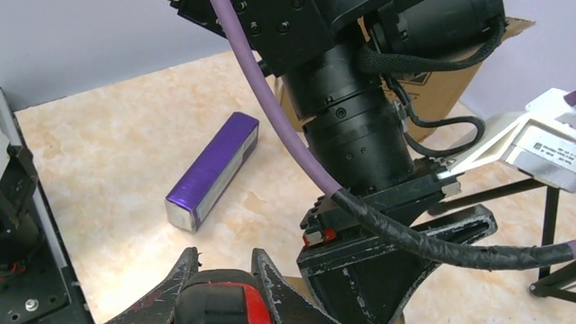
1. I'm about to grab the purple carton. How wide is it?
Roughly 56 mm
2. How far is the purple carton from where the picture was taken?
Roughly 471 mm
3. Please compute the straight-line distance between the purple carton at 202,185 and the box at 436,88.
Roughly 347 mm
